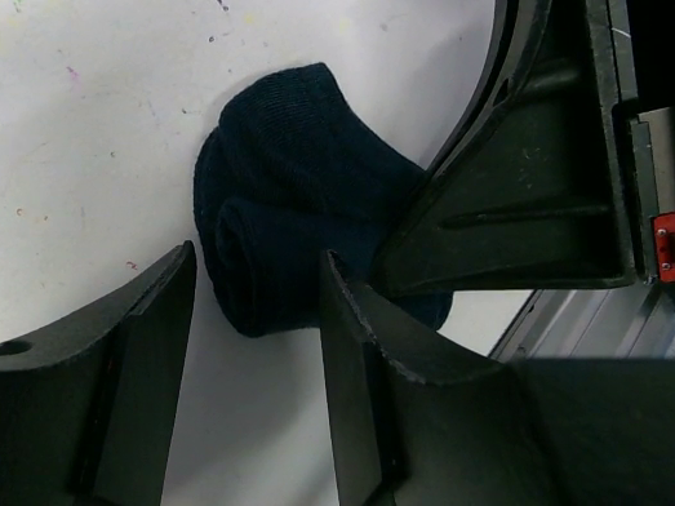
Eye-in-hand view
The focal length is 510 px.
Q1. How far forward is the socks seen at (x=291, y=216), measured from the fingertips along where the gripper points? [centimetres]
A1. About 2.6 cm

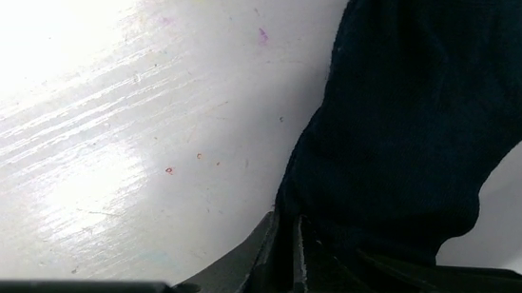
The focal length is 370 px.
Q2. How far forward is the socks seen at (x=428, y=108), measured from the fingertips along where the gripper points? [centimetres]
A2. About 2.9 cm

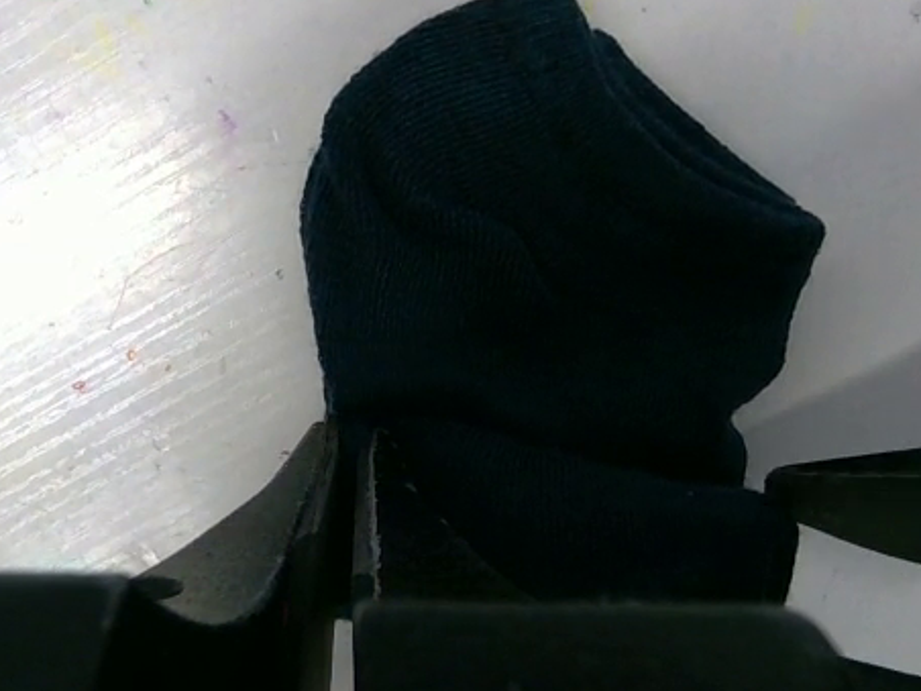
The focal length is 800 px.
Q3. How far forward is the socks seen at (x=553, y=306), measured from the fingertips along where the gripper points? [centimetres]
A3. About 2.0 cm

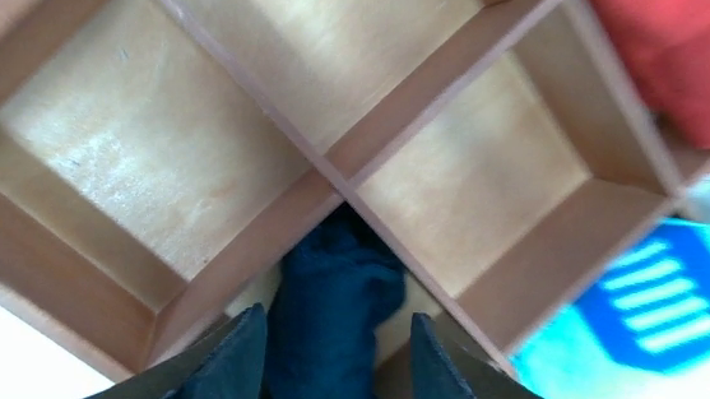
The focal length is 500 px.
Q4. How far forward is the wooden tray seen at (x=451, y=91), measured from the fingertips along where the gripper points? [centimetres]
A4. About 4.7 cm

